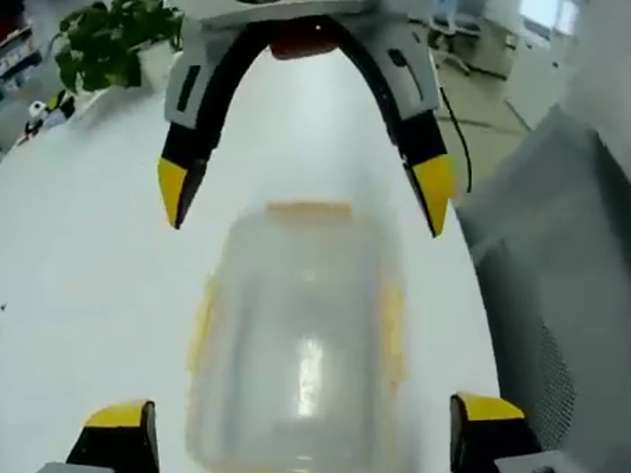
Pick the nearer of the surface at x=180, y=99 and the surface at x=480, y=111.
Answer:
the surface at x=180, y=99
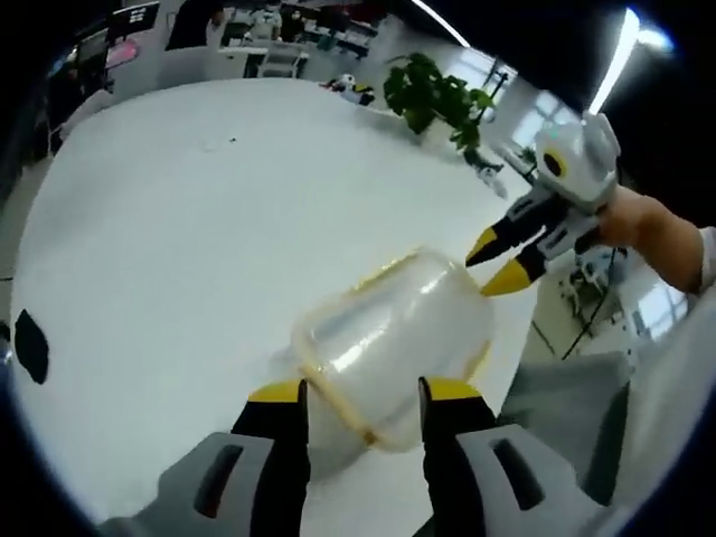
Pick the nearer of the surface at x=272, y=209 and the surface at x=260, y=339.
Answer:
the surface at x=260, y=339
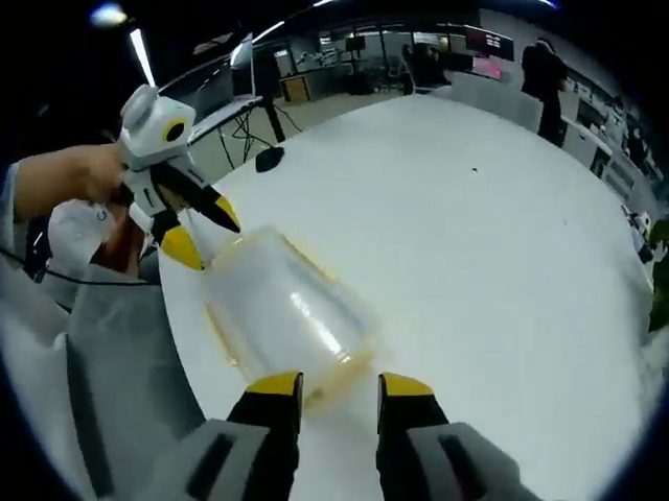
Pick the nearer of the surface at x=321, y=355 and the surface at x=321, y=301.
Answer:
the surface at x=321, y=355
